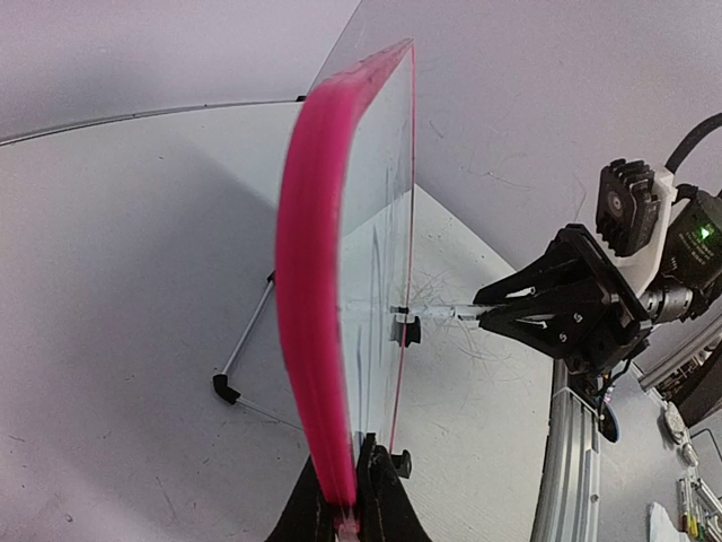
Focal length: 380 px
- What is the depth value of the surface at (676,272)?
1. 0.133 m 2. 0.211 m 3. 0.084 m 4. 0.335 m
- 2
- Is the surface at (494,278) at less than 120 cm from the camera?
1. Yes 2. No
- 1
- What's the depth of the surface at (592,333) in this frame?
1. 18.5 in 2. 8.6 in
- 2
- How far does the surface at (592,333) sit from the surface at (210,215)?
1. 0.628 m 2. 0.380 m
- 2
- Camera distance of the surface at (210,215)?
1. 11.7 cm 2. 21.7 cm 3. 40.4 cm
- 3
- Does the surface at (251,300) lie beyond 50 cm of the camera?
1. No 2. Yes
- 1
